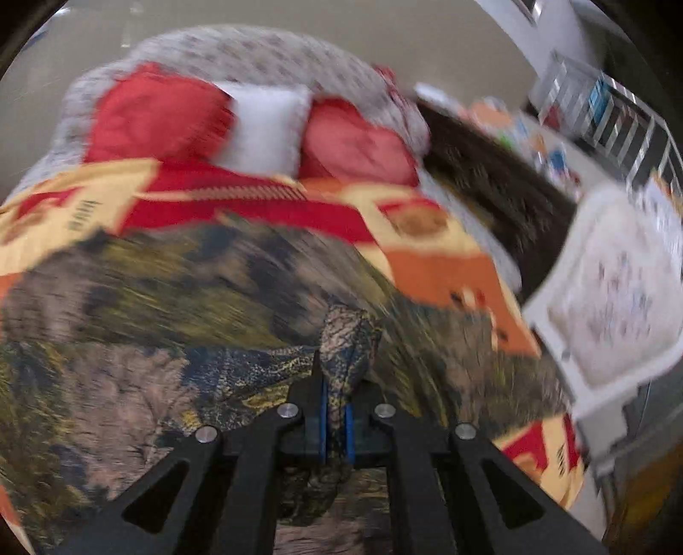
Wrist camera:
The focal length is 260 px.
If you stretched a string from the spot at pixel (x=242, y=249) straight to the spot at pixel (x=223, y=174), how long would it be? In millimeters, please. 209
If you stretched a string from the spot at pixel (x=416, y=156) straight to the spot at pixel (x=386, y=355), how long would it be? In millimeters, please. 974
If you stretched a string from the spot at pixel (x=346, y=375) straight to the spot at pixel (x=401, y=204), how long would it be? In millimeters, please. 468
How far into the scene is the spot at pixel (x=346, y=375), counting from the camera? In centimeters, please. 9.1
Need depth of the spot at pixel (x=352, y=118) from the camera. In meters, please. 0.708
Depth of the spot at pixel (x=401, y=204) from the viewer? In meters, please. 0.490
